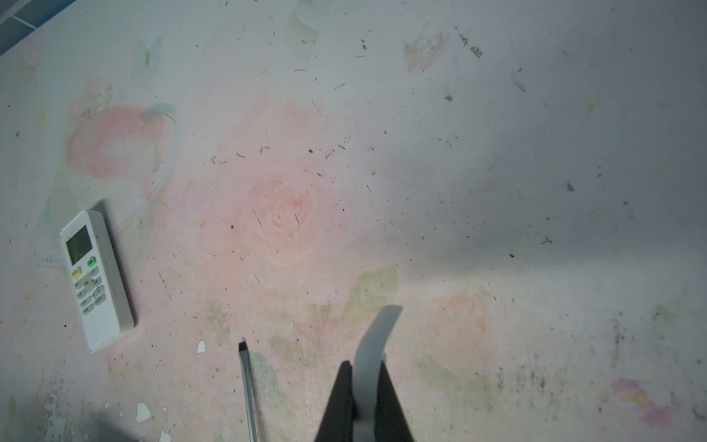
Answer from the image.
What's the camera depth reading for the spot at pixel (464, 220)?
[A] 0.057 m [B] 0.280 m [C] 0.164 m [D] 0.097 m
C
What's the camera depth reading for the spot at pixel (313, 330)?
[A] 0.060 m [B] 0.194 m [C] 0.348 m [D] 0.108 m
B
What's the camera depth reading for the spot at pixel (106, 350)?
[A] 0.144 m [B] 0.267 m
B
